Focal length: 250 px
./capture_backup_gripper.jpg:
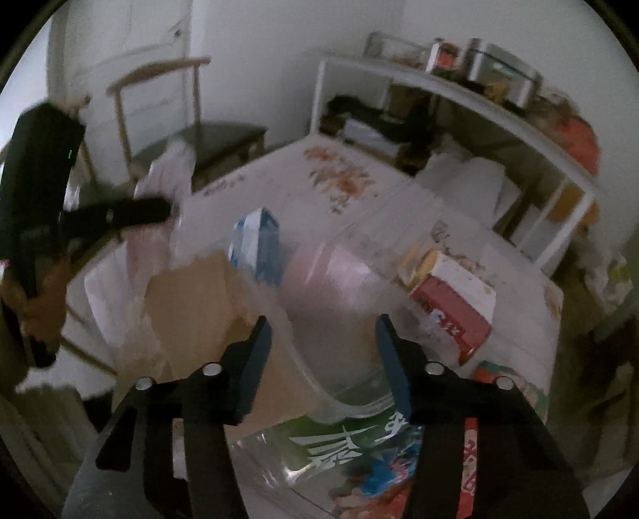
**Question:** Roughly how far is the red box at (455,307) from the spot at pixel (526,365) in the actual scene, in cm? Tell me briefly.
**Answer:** 18.9 cm or so.

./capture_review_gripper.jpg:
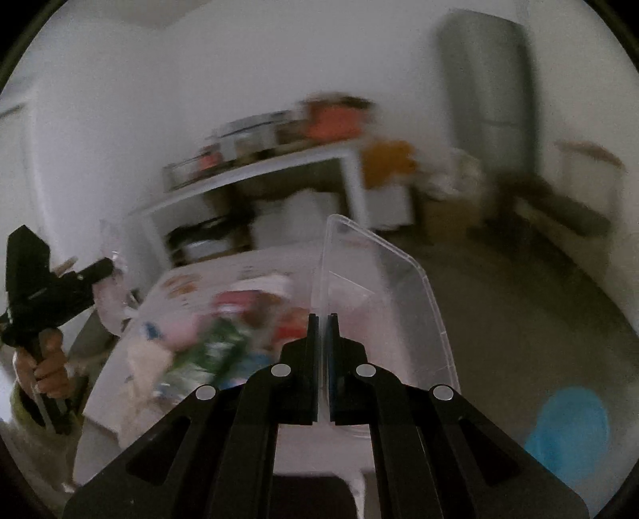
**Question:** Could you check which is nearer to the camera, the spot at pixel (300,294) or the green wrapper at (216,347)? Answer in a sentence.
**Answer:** I'd say the green wrapper at (216,347).

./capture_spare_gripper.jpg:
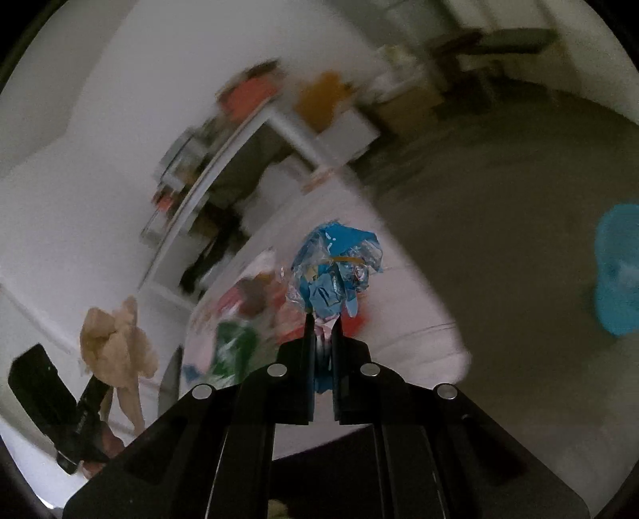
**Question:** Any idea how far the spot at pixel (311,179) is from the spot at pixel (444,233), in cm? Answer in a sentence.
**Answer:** They're about 50.1 cm apart.

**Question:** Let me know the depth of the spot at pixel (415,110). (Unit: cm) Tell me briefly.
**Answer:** Looks like 113.5 cm.

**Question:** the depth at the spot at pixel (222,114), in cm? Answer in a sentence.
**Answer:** It's 87.8 cm away.

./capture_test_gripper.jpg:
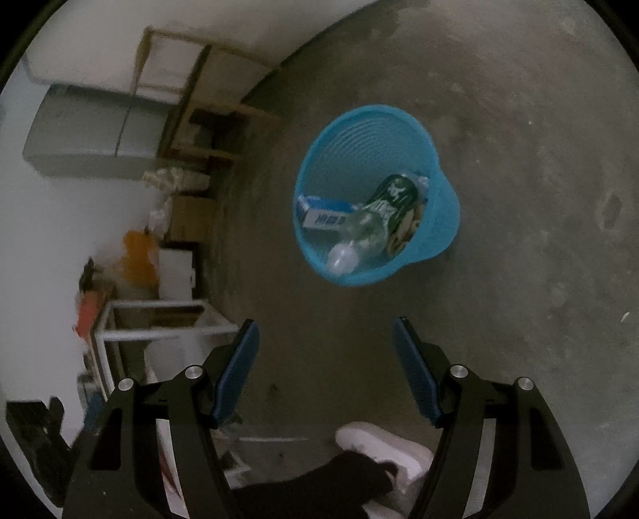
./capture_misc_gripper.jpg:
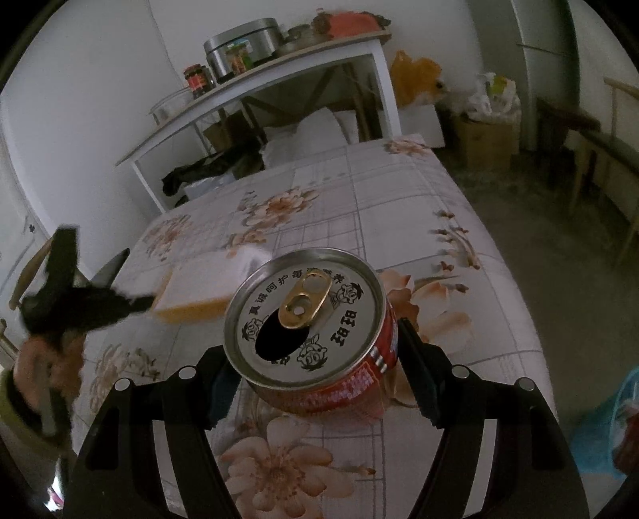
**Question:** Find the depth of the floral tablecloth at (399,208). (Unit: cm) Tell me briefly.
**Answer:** Close to 25.7 cm.

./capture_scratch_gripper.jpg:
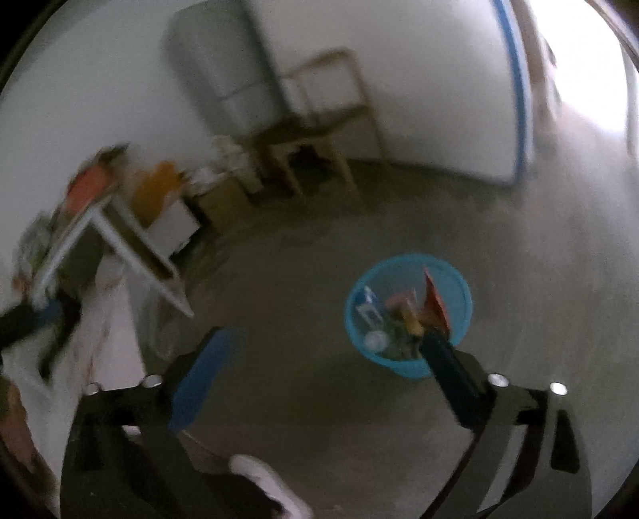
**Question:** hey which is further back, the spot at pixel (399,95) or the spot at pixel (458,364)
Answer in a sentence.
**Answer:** The more distant is the spot at pixel (399,95).

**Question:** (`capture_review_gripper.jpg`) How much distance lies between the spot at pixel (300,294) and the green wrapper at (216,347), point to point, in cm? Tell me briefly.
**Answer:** 21.1 cm

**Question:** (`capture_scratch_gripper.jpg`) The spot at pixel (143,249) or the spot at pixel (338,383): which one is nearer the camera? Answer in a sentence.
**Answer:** That's the spot at pixel (338,383).

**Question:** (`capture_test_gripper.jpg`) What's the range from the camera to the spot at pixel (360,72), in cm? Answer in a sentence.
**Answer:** The spot at pixel (360,72) sits about 57.3 cm away.

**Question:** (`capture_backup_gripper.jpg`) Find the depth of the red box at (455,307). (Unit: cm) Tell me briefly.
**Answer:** Somewhere near 21.0 cm.

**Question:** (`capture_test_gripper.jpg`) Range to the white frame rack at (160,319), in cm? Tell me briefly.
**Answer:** 132.2 cm, roughly.

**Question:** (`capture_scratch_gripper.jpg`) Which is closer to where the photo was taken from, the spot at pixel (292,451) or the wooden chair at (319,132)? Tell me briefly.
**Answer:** Should be the spot at pixel (292,451).

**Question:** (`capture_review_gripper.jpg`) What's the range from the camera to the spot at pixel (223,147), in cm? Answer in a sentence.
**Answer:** That's 86.1 cm.

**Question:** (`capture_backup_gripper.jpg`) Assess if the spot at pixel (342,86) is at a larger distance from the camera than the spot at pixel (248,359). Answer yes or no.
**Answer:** yes

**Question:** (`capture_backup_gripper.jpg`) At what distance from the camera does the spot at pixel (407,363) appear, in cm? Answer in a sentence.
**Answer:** The spot at pixel (407,363) sits about 8.3 cm away.

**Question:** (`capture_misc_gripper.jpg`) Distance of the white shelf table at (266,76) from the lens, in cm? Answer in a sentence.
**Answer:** I'd estimate 54.8 cm.

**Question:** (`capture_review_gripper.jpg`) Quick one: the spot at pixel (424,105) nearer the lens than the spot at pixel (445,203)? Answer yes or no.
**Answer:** no

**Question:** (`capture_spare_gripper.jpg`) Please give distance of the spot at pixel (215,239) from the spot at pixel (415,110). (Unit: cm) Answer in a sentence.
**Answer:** That's roughly 137.7 cm.

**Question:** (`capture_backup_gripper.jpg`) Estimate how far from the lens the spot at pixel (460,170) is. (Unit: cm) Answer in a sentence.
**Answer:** That's 102.6 cm.

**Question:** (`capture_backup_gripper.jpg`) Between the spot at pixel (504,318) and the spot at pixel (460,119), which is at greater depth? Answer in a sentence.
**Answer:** The spot at pixel (460,119) lies farther out.

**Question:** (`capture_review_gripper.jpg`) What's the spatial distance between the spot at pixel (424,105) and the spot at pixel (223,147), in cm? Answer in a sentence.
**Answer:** I'd say 166.3 cm.

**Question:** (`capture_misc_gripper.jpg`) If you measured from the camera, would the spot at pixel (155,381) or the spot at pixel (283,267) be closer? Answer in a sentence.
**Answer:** The spot at pixel (283,267) is nearer.

